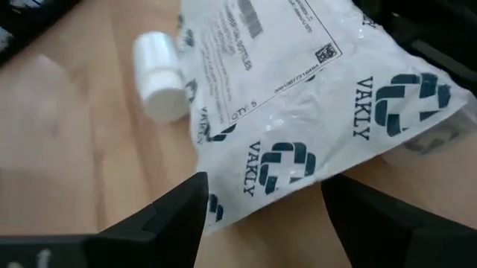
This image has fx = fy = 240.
Prompt: Where's the white cap relative to the claw, left or right?
Response: left

Prompt: Approach-axis distance from fingertips to the white cap, please. Give it in inches. Digits only.
Response: 2.9

